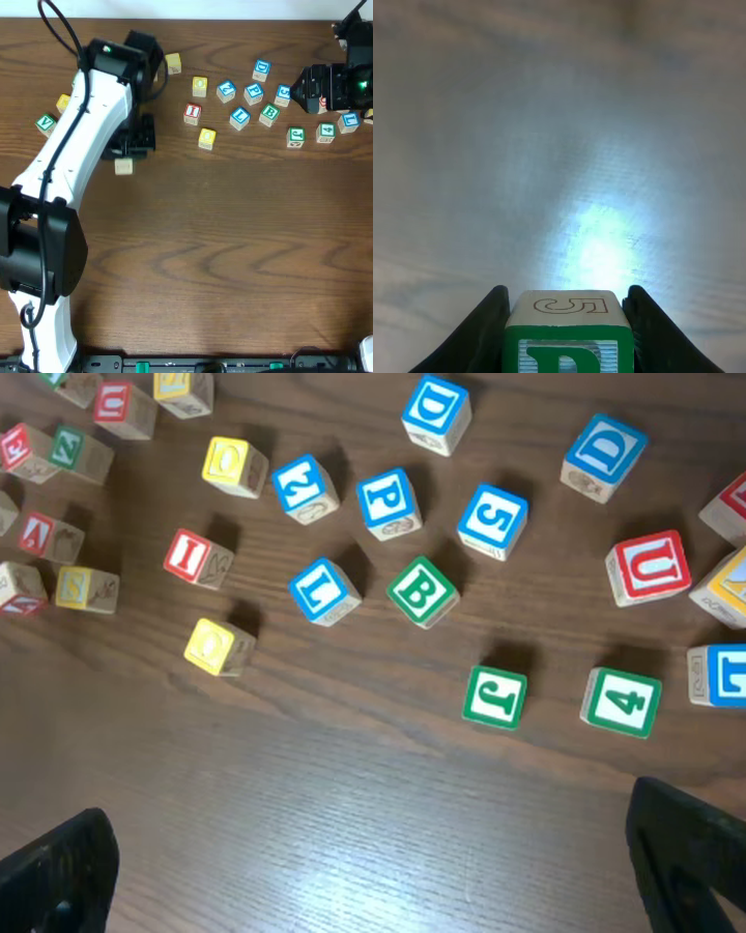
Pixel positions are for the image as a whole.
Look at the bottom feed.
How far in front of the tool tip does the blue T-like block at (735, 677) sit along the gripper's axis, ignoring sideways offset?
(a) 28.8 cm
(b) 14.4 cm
(b) 14.4 cm
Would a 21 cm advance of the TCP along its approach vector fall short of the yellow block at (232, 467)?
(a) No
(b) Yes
(b) Yes
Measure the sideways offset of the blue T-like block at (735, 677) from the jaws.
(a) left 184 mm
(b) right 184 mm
(b) right 184 mm
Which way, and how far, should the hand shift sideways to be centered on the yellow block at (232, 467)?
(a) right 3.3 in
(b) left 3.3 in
(b) left 3.3 in
